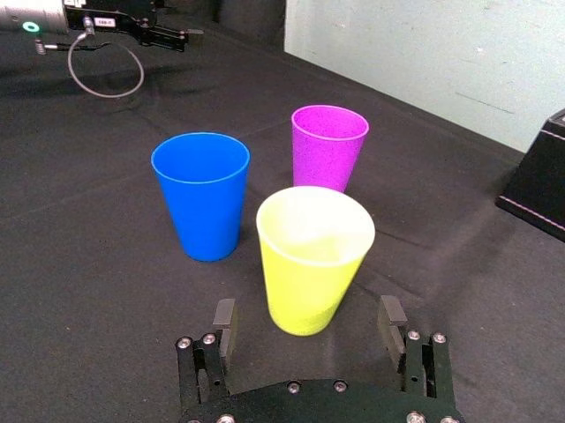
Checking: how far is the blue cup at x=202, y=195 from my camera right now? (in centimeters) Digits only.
21.5

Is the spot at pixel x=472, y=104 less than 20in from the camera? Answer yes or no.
no

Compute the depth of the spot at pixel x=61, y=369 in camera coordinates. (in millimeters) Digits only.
198

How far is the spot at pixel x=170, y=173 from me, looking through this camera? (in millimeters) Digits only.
251

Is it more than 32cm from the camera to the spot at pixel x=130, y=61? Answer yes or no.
yes

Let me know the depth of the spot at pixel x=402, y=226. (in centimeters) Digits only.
31.9

